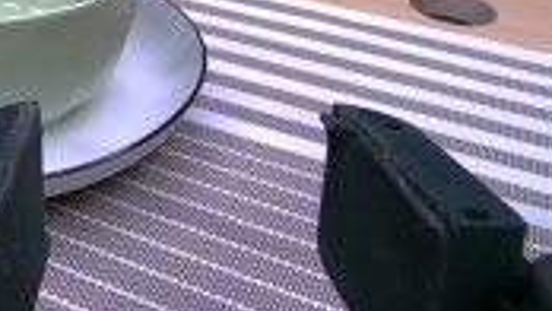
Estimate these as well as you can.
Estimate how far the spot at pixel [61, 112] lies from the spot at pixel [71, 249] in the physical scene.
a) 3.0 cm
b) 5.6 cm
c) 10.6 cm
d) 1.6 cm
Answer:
b
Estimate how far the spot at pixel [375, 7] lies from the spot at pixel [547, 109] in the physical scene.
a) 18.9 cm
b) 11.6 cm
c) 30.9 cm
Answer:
b
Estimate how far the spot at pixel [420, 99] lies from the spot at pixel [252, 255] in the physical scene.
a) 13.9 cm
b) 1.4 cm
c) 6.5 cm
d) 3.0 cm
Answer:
a
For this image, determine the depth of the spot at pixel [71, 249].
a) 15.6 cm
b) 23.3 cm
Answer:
b
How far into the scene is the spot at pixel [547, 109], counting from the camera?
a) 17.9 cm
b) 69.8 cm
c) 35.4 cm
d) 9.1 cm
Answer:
c
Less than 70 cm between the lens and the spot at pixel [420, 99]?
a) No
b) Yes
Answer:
b
